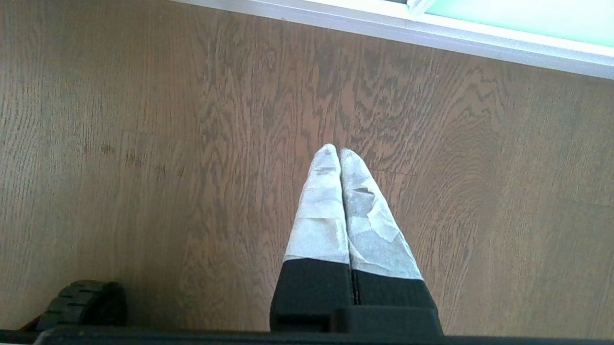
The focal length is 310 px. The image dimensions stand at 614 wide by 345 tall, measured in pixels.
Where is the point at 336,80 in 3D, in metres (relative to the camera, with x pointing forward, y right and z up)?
(0.506, 0.044, 0.156)

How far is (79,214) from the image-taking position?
0.52 metres

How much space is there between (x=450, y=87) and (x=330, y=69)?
20.3 centimetres

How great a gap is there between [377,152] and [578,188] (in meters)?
0.38

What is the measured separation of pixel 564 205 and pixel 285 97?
537 millimetres

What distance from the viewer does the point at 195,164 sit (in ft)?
1.70

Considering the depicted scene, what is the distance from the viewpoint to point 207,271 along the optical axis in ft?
1.79

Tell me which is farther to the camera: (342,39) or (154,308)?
(154,308)

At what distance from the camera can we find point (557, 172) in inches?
21.39

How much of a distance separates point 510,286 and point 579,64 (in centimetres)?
39.8

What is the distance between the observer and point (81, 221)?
52.5cm

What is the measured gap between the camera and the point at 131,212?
0.53m

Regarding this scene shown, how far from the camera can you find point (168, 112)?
0.51 metres

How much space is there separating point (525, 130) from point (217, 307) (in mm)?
627

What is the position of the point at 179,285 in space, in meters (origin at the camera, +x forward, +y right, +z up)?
(0.546, -0.230, -0.197)

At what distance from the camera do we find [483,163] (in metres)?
0.54

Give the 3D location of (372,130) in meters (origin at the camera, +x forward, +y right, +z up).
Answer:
(0.518, 0.107, 0.076)

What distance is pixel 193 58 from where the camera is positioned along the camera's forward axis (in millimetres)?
495

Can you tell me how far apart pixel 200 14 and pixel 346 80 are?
0.839 ft
